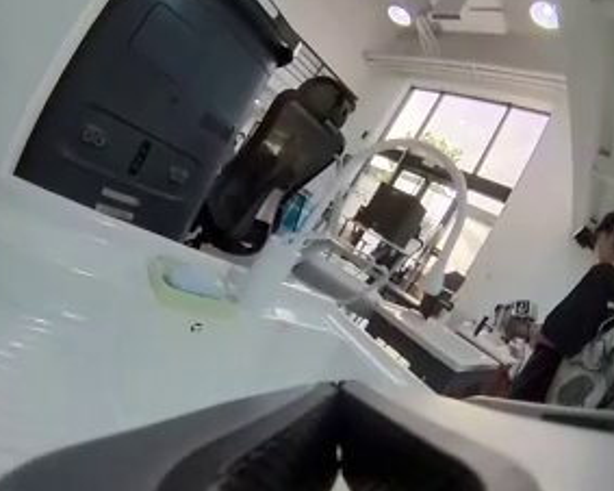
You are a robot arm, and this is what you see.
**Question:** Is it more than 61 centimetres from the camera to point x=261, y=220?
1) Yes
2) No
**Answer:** 1)

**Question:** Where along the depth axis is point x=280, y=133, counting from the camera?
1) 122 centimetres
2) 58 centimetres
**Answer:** 1)

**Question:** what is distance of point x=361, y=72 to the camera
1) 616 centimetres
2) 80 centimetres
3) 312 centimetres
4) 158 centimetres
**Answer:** 1)

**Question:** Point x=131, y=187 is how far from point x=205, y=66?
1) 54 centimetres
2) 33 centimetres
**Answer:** 2)

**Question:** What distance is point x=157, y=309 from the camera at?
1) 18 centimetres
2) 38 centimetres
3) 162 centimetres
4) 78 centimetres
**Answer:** 2)

